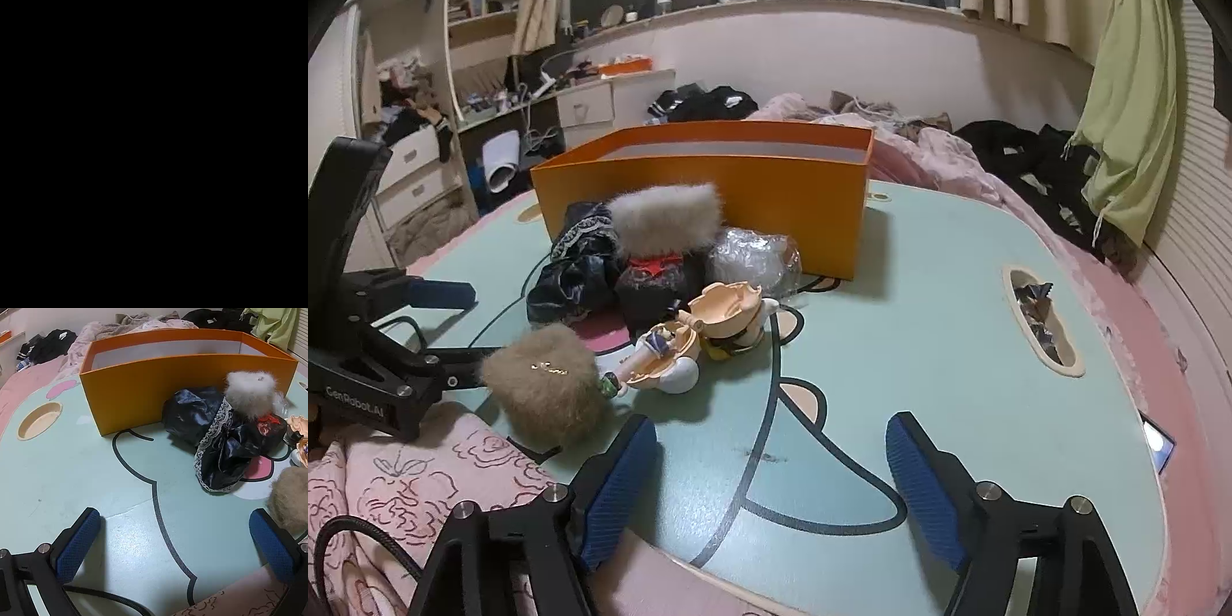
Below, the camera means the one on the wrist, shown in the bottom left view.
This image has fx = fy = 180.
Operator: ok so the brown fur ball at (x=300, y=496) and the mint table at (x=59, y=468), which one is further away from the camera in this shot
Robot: mint table
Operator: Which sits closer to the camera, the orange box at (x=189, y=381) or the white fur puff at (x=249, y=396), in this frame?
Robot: white fur puff
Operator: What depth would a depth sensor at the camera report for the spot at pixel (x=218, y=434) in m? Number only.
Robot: 0.115
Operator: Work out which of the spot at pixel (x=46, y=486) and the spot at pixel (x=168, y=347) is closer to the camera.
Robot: spot at pixel (x=46, y=486)
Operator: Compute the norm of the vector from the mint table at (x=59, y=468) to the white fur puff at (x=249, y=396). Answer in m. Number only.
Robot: 0.171
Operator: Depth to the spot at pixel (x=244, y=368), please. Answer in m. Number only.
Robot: 0.130
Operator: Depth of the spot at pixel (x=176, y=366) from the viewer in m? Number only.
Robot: 0.120
